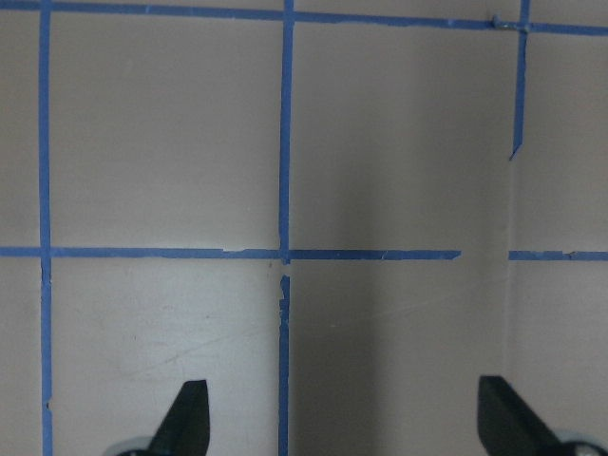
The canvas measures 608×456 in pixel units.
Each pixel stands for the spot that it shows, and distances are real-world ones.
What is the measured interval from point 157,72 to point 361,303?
12.41 inches

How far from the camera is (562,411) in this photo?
0.48 metres

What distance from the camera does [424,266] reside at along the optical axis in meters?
0.47

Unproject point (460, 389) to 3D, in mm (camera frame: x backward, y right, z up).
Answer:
(-472, 164, -172)

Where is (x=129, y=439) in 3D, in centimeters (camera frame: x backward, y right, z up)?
(-45.5, -18.3, -21.7)

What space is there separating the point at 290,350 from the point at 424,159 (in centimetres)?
24.4

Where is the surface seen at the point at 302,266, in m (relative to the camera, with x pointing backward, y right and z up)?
(-0.459, -0.004, -0.038)

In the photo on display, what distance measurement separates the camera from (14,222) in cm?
44.2

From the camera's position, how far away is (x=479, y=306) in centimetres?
47.0

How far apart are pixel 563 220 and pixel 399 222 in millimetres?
178

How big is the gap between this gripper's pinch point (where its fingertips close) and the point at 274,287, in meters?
0.30

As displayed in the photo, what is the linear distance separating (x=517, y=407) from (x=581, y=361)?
0.44 m

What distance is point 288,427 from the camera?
1.520 ft

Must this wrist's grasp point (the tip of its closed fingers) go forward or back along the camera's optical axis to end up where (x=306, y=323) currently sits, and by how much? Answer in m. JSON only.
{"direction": "forward", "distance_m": 0.301}

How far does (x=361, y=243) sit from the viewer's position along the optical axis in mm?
461

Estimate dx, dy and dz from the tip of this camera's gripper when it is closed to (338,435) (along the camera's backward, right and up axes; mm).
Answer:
(-306, 22, -160)

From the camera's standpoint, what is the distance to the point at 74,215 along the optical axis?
1.460 ft

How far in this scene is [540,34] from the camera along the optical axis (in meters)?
0.46

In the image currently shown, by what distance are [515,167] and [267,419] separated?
37.3 centimetres

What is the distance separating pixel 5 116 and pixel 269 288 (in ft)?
1.03

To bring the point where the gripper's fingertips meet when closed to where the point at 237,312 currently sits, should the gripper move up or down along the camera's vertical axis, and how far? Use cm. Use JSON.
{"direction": "down", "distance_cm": 2.8}

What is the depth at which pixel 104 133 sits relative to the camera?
0.44 metres
